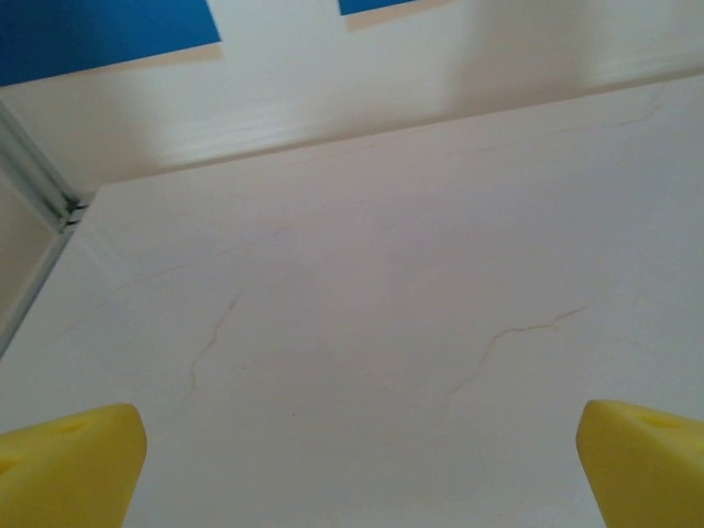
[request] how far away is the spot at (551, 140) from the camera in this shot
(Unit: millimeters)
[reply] Looks like 444 millimeters.
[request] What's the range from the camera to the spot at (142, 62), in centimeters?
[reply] Depth: 45.9 centimeters.
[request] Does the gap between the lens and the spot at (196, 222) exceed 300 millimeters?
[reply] Yes.
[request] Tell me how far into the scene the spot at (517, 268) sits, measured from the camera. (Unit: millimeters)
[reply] Looks like 339 millimeters.
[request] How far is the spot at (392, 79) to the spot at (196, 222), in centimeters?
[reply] Roughly 27.0 centimeters in a straight line.
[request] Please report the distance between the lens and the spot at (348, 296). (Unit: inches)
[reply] Roughly 13.7 inches from the viewpoint.
